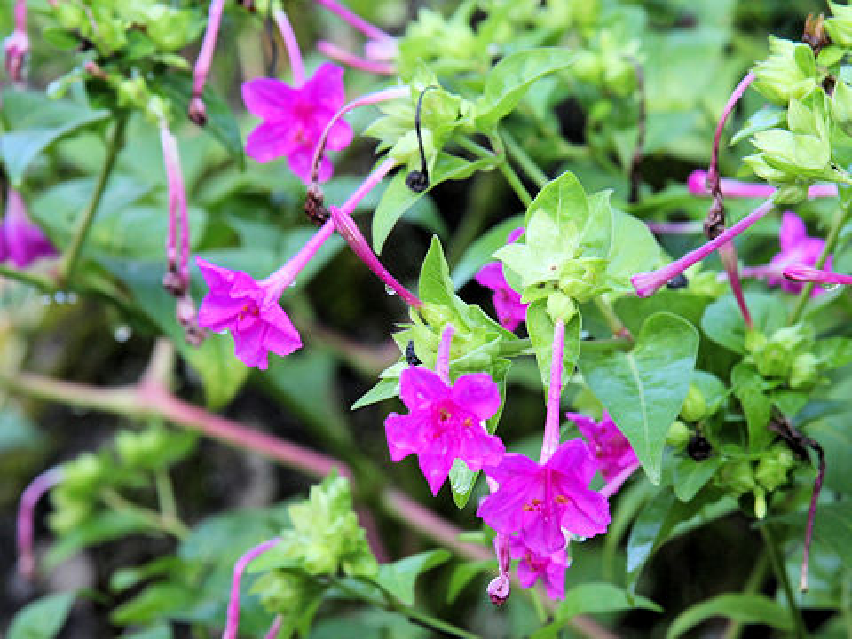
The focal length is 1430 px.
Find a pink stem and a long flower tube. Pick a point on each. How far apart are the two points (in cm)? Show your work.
Pink stem: at (176, 213), depth ≈ 38.6 cm
Long flower tube: at (696, 256), depth ≈ 29.3 cm
Difference across the image ≈ 12.4 cm
Depth difference = 38.6 − 29.3 = 9.3 cm
Straight-line distance = √(difference across the image² + depth difference²) = √(12.4² + 9.3²) = 15.5 cm
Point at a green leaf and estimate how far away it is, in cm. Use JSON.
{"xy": [645, 384], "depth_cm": 30.1}
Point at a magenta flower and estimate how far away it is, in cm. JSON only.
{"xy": [545, 497], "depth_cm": 28.4}
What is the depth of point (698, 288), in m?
0.350
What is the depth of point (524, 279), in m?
0.295
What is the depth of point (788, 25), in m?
0.567
